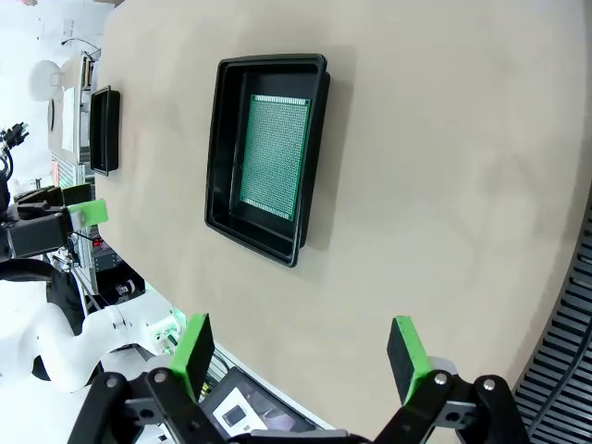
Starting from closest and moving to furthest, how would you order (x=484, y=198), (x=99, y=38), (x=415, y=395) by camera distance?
(x=415, y=395), (x=484, y=198), (x=99, y=38)

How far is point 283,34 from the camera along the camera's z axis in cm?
29.4

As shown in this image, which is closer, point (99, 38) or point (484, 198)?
point (484, 198)

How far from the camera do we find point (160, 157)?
1.608 feet

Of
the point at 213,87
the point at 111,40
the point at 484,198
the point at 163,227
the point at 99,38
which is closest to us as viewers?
the point at 484,198

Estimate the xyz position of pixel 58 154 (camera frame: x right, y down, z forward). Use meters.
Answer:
(-1.530, -0.489, 1.719)

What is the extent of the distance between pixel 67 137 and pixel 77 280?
0.820 metres

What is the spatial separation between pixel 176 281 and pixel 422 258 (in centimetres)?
41.2

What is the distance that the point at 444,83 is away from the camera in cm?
21.0

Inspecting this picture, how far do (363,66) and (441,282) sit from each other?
0.187m

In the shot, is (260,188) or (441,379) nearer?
(441,379)

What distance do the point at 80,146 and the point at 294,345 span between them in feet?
5.216

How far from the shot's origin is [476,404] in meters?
0.081

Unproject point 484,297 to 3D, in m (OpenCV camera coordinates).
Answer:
(0.144, 0.051, 0.219)

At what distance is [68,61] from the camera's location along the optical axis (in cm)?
138.3

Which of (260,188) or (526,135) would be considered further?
(260,188)

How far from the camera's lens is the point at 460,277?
9.05 inches

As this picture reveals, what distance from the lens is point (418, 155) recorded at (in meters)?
0.236

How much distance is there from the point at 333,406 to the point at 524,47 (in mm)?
391

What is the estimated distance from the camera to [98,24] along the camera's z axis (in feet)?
7.763

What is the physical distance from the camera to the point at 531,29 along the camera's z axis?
0.155 meters

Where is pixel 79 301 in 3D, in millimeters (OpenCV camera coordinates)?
(-1253, 410, 1605)

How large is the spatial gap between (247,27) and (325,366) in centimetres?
38.9
